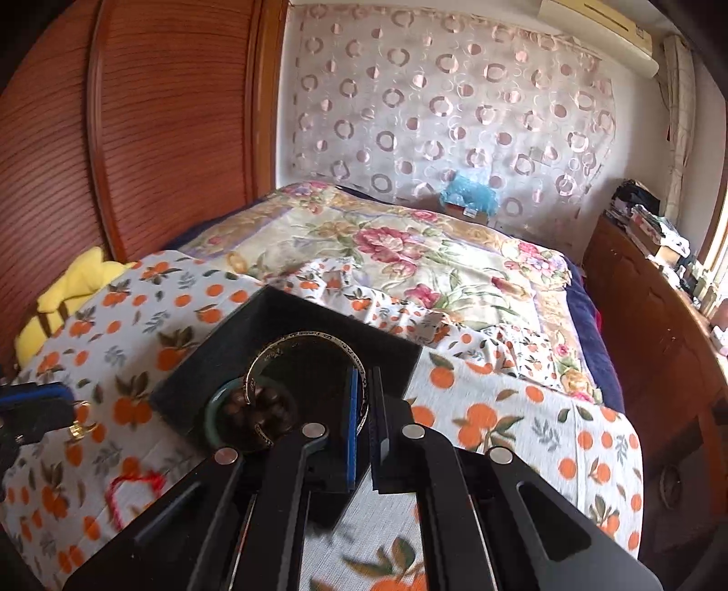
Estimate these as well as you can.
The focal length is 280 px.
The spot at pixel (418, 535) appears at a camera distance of 13 centimeters.
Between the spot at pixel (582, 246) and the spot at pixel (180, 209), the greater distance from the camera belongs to the spot at pixel (582, 246).
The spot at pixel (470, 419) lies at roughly 20 centimeters from the camera.
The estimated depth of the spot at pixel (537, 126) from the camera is 124 centimeters.
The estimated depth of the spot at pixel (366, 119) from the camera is 161 centimeters.
